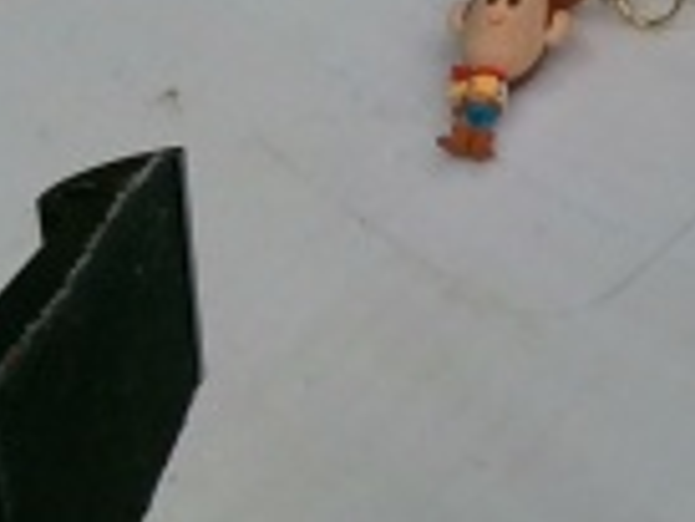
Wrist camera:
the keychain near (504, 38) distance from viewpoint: 0.303 meters
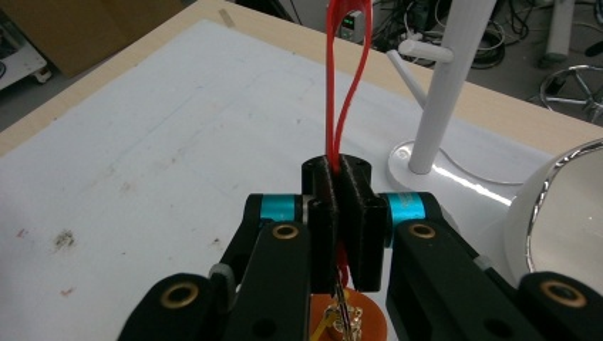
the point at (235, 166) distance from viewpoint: 0.321 meters
